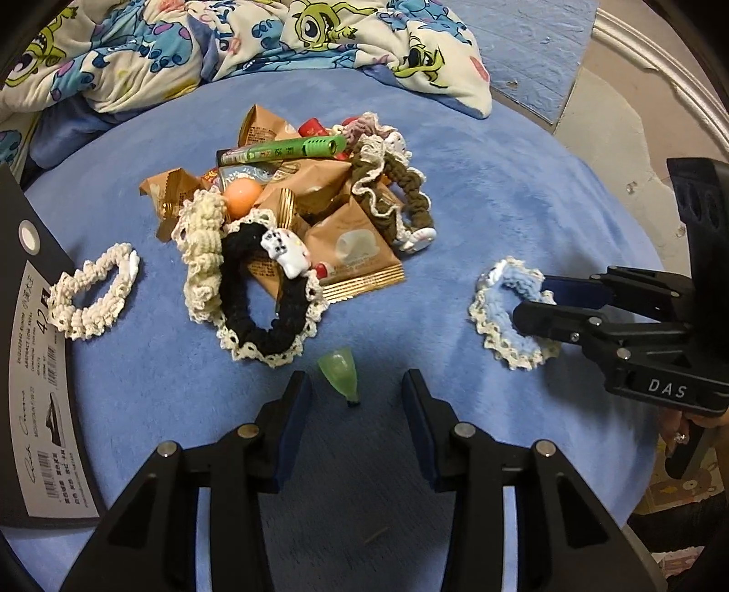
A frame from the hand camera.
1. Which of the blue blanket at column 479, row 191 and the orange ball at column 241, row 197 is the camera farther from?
The blue blanket.
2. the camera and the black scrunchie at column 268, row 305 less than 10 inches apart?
yep
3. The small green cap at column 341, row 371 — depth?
Roughly 123 millimetres from the viewpoint.
